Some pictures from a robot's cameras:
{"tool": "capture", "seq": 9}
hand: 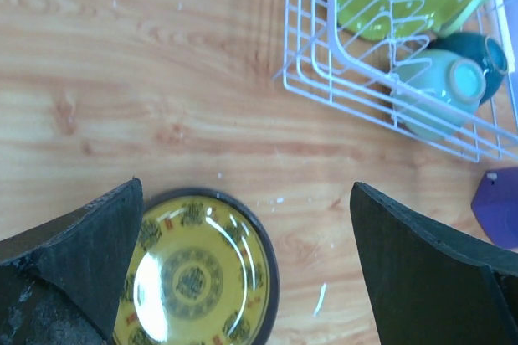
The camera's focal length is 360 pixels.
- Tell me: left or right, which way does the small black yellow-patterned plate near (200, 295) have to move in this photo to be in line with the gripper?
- Right
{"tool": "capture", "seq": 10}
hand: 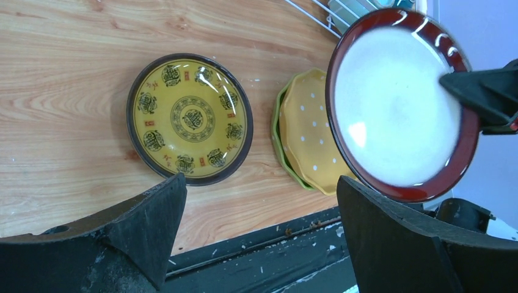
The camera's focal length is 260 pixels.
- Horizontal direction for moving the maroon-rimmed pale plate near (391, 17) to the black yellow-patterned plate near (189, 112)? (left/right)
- Left
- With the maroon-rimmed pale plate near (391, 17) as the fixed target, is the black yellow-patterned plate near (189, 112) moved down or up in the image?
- Up
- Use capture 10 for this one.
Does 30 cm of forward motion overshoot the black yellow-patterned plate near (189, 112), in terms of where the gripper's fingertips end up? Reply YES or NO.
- YES
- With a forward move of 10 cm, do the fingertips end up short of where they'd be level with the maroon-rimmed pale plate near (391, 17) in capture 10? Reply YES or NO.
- YES
